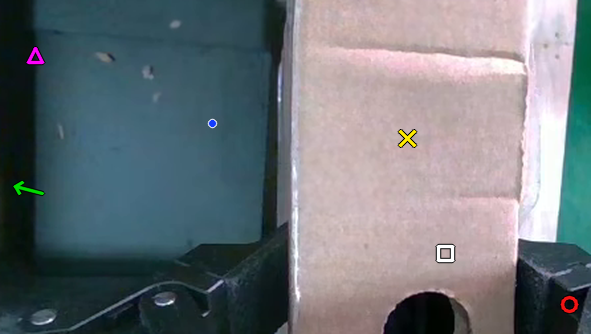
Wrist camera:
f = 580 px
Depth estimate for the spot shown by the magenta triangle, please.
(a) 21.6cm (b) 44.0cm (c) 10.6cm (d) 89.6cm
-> (b) 44.0cm
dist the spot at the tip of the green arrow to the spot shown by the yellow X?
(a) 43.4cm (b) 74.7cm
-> (a) 43.4cm
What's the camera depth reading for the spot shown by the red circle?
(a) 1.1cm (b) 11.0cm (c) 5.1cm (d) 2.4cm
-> (b) 11.0cm
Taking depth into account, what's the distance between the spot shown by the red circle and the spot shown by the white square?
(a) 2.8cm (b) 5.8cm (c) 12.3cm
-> (a) 2.8cm
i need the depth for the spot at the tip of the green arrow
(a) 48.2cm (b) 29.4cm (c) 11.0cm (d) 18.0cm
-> (a) 48.2cm
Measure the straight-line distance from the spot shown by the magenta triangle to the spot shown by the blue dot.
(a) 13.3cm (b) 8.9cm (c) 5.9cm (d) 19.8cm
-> (a) 13.3cm
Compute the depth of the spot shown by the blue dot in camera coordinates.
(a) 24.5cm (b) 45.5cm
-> (b) 45.5cm
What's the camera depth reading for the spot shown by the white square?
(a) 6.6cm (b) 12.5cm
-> (b) 12.5cm
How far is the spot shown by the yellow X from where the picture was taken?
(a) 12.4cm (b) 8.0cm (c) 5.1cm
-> (a) 12.4cm
